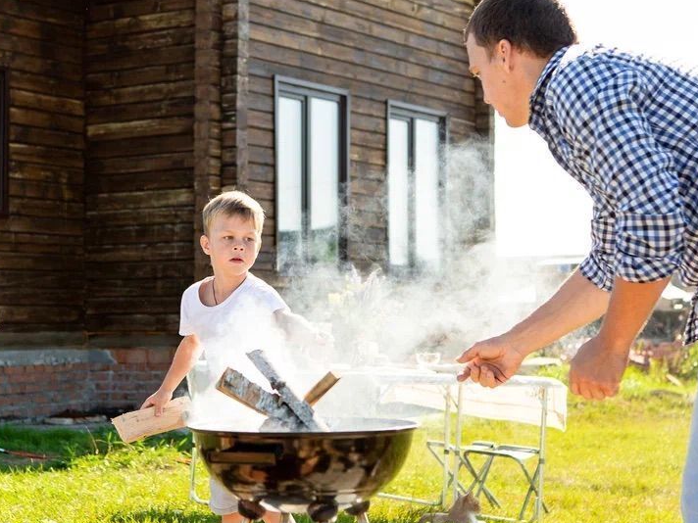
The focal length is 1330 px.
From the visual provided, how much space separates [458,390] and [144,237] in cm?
510

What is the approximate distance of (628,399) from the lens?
15008 mm

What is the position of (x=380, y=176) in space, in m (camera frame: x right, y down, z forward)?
(0.33, -0.88, 13.77)

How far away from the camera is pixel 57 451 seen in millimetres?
9390

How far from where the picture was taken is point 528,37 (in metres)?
3.39

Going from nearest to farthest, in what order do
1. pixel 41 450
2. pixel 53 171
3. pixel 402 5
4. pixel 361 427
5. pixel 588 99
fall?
1. pixel 588 99
2. pixel 361 427
3. pixel 41 450
4. pixel 53 171
5. pixel 402 5

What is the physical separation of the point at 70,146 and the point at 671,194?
9.71 meters

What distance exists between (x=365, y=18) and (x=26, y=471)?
701 centimetres

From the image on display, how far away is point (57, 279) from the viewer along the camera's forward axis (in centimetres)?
1211

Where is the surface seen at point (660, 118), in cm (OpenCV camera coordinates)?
(73, -34, 320)

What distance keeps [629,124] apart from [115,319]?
9.53m

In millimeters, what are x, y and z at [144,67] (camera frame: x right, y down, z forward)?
(-1860, -1773, 11974)

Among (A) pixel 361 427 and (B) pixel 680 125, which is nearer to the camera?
(B) pixel 680 125

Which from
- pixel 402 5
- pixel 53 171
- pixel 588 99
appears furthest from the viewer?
pixel 402 5

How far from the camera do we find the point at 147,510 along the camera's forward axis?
677cm

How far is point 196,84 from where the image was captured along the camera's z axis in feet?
38.2

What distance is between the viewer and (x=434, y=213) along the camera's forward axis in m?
14.7

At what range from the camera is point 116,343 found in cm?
1220

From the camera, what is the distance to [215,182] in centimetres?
1169

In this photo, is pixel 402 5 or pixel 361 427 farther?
pixel 402 5

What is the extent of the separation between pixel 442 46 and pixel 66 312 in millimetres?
5346

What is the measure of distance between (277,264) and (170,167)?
58.4 inches

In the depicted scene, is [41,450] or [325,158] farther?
[325,158]
